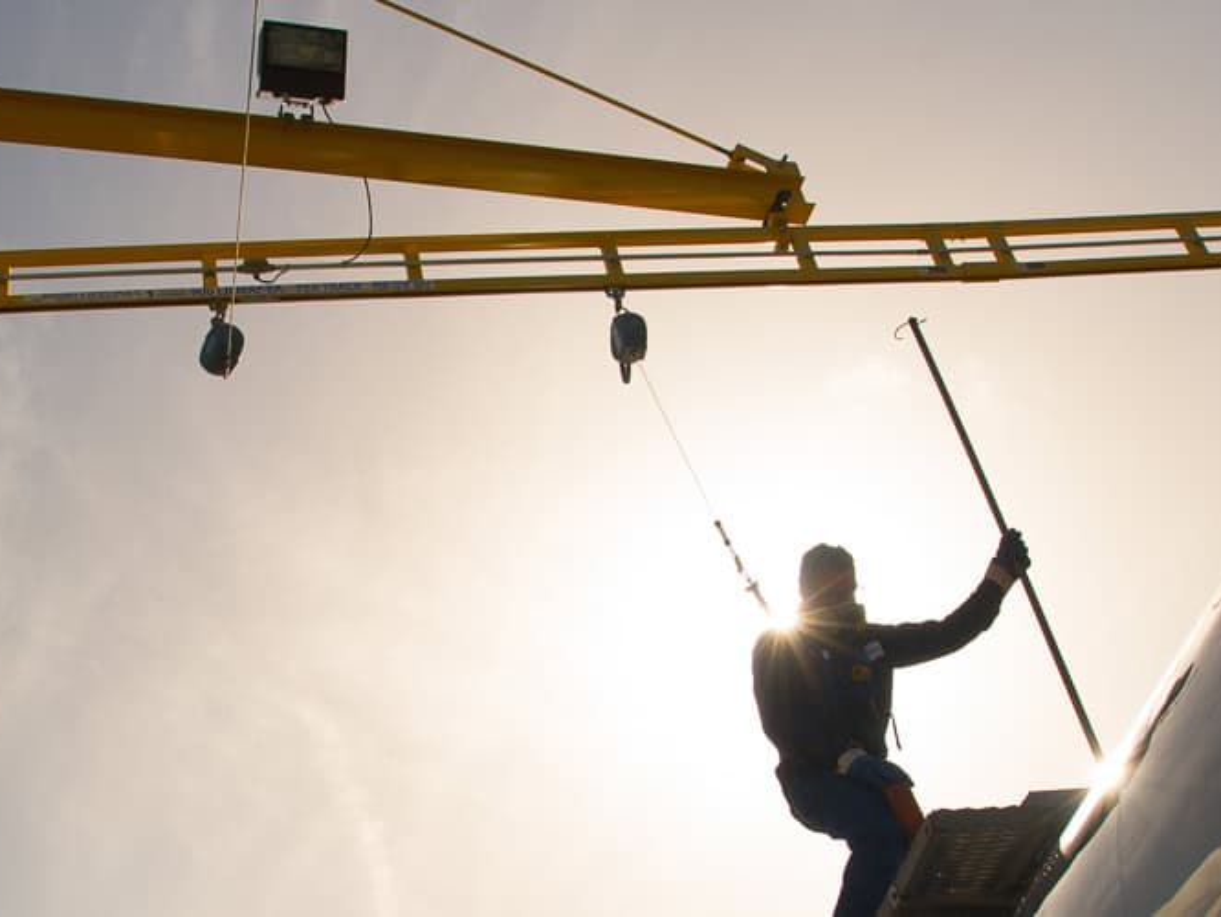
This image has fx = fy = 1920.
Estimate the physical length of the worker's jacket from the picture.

around 0.6 metres

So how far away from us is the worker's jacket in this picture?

around 4.4 metres

